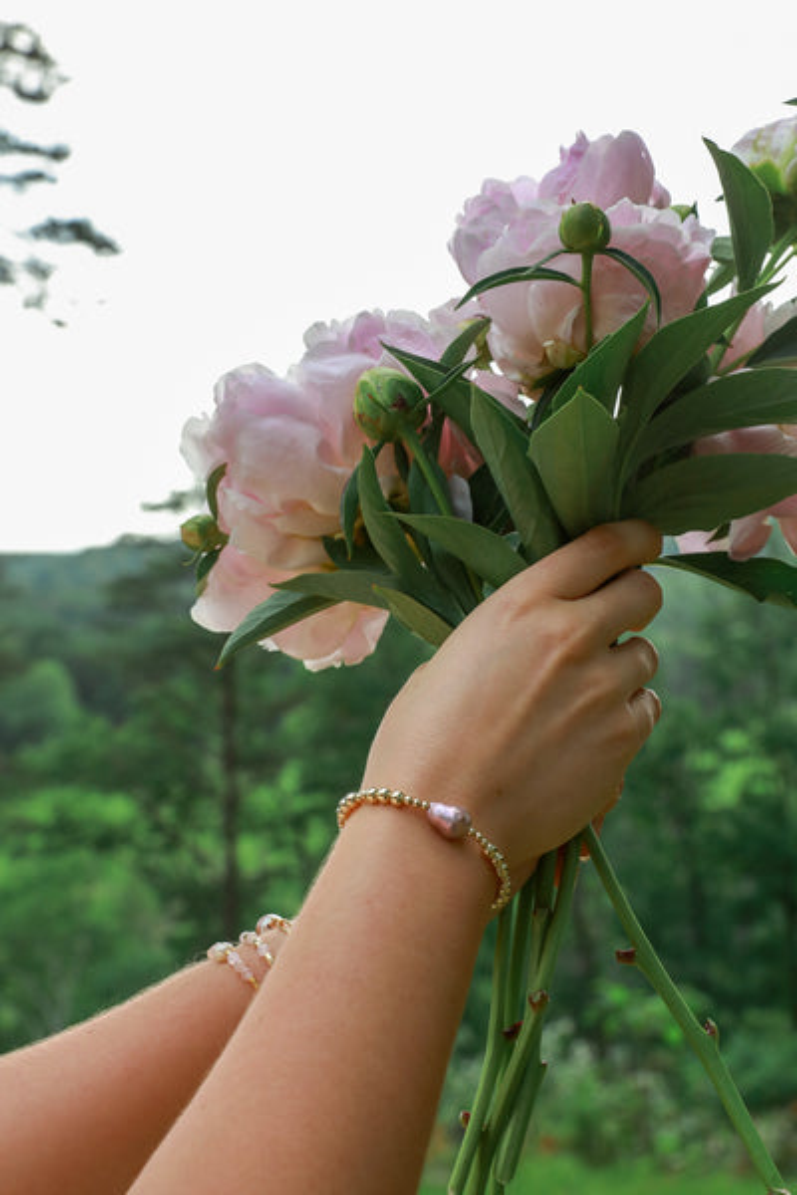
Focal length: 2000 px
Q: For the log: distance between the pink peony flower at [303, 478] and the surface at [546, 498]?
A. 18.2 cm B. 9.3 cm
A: B
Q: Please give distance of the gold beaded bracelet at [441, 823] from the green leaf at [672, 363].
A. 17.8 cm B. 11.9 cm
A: A
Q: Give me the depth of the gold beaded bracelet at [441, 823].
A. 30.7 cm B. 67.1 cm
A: B
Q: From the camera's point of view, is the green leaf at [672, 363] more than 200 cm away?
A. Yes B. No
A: B
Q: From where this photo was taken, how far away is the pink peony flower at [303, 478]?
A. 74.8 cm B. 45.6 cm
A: A
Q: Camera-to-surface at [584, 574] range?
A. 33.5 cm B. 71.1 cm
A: B
